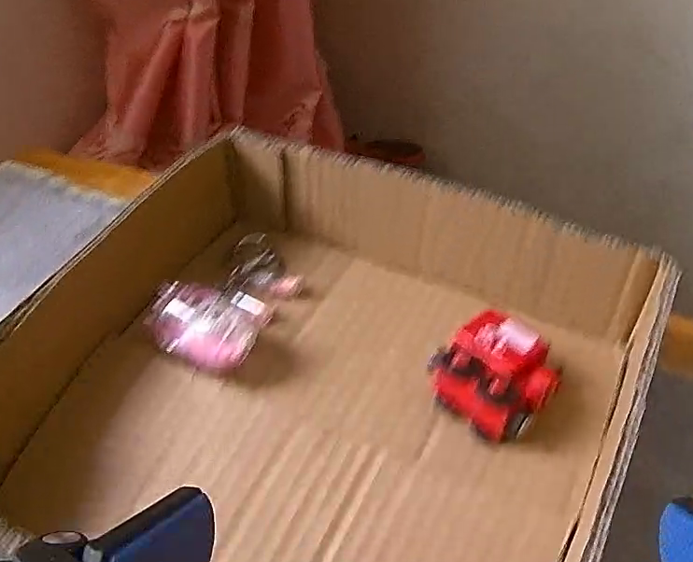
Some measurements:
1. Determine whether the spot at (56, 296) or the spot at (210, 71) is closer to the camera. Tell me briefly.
Going with the spot at (56, 296).
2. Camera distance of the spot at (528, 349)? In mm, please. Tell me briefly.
It's roughly 304 millimeters from the lens.
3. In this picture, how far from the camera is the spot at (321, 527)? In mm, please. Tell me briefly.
The spot at (321, 527) sits about 271 millimeters away.
